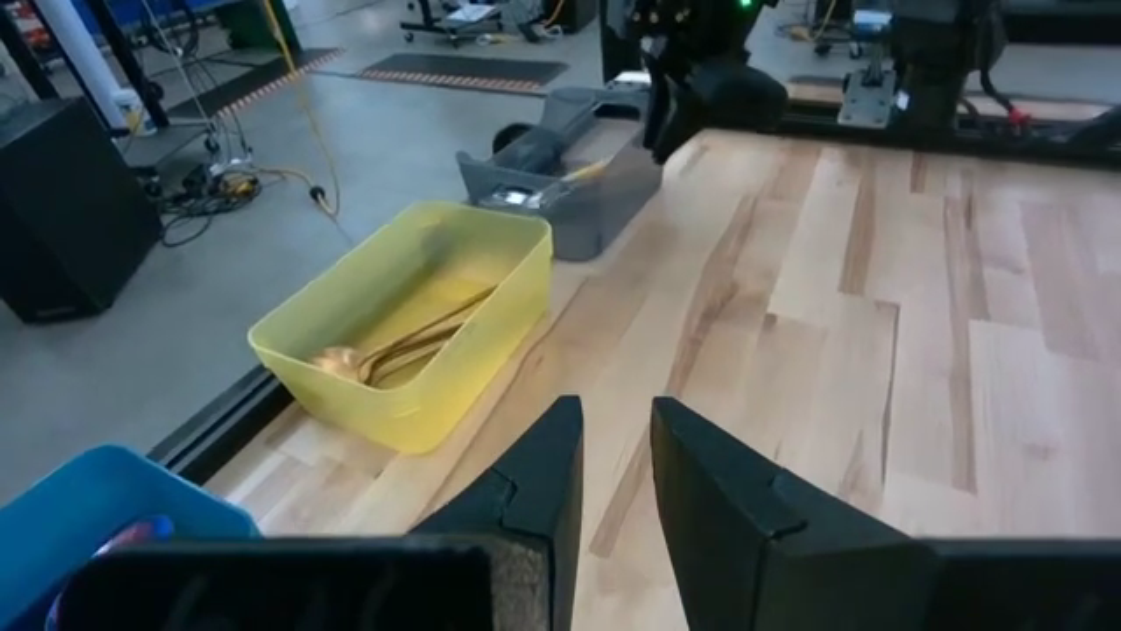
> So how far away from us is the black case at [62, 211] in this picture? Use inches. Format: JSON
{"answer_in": 72.0}
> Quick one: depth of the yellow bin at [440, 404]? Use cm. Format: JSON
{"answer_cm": 33.2}
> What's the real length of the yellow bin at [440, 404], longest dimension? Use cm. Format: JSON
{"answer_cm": 20.1}
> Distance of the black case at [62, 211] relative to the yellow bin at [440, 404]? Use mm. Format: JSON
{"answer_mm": 2205}
